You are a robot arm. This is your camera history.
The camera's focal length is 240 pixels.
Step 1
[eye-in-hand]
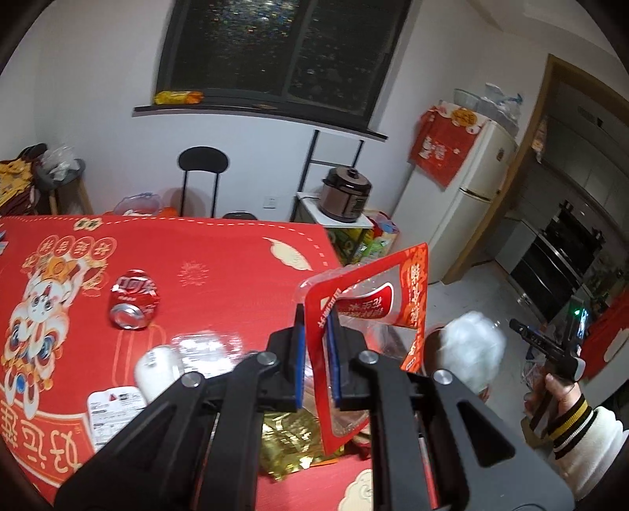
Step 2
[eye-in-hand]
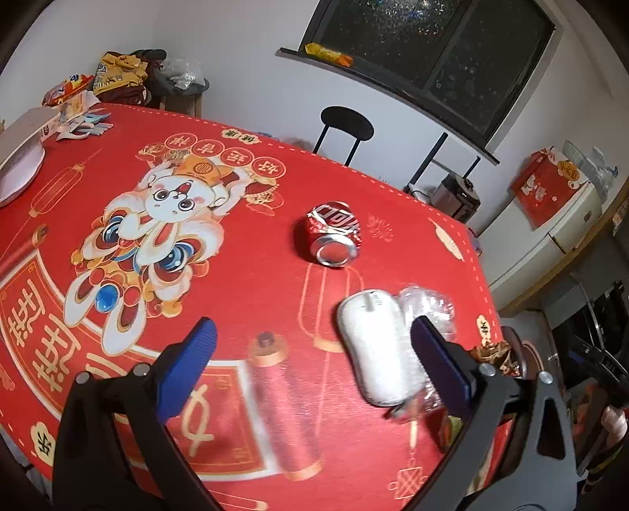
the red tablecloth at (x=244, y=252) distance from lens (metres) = 0.33
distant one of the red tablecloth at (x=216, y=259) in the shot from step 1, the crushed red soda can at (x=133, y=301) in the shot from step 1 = red tablecloth
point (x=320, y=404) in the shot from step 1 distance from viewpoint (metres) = 0.11
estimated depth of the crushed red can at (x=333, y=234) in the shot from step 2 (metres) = 0.33
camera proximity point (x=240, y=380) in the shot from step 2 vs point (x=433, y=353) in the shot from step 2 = point (x=433, y=353) in the shot from step 2
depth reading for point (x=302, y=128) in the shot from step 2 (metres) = 1.24
